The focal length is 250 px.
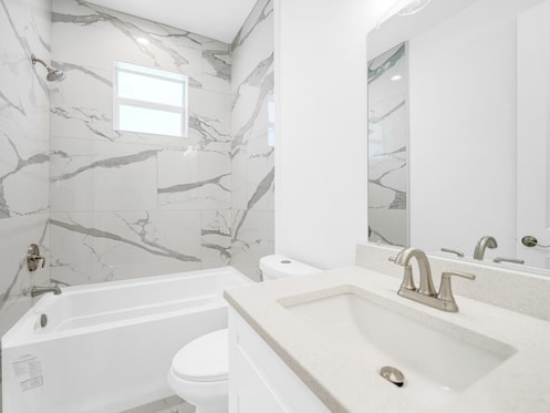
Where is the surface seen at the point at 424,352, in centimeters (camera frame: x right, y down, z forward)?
(37, 37, 66)

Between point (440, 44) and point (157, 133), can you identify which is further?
point (157, 133)

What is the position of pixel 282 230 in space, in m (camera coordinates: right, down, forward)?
(0.04, 0.16, 1.66)

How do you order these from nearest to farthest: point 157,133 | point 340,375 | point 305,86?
point 340,375 → point 305,86 → point 157,133

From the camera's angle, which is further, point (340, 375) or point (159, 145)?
point (159, 145)

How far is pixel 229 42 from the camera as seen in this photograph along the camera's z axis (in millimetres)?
2469

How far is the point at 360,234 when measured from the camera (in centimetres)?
114

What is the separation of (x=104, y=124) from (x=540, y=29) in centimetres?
242

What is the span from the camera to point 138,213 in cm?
209

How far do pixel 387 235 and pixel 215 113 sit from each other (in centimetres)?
201

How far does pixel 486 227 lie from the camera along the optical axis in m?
0.78

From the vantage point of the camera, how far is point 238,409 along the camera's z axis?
28.2 inches

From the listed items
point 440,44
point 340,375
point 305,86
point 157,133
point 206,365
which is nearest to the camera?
point 340,375

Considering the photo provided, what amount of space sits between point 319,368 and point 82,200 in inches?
86.2

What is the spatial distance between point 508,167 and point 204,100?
2281mm

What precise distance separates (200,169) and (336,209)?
1.53m

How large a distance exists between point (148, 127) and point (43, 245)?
120cm

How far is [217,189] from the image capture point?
2.45m

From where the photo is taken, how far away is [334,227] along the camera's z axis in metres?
1.28

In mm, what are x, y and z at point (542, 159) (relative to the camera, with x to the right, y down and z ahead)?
(651, -114, 668)

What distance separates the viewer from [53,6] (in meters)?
1.80

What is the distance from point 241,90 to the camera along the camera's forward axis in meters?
2.26

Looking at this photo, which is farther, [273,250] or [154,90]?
[154,90]
